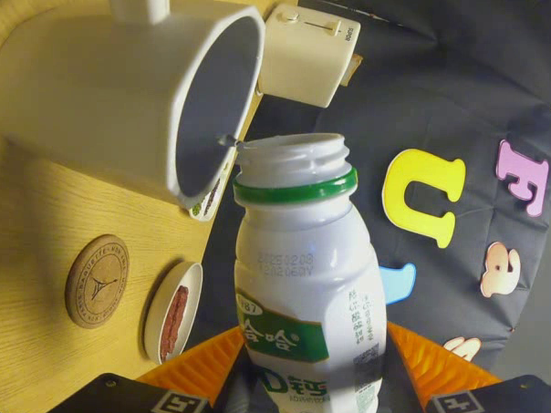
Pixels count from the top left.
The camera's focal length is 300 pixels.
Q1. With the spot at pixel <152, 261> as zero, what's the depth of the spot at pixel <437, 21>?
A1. 49.1 cm

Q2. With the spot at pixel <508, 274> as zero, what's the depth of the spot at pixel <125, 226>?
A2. -65.5 cm

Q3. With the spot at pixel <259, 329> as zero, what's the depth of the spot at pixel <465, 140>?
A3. 92.0 cm

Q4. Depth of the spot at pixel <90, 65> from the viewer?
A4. 6.8 cm

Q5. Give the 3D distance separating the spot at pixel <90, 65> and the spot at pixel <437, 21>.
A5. 139.4 cm

